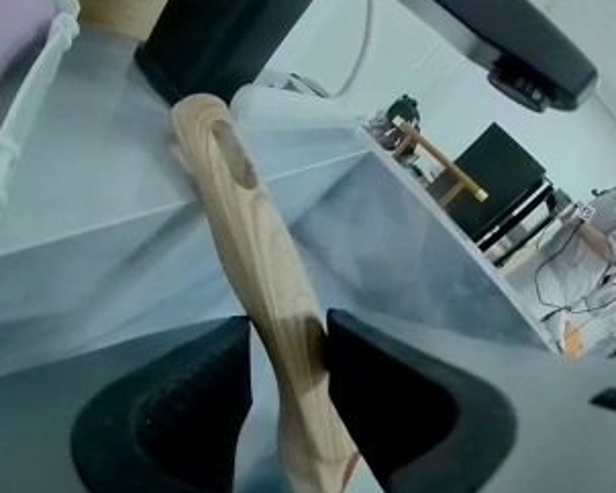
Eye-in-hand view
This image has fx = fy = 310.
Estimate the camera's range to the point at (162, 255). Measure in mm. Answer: 124
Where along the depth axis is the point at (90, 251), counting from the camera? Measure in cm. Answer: 7.7
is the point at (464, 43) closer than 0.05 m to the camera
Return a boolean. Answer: false
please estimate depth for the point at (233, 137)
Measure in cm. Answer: 10.5
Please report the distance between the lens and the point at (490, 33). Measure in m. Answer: 0.068
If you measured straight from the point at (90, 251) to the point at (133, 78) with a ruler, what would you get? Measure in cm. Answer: 8.4
